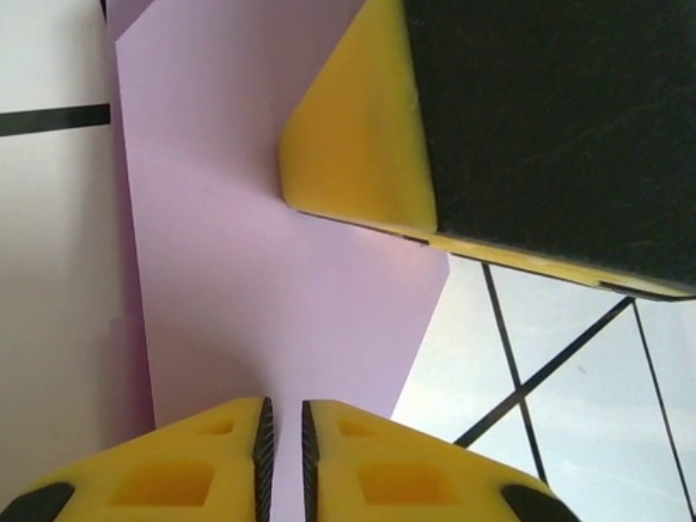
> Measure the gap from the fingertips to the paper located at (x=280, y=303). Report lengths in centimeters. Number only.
3.2
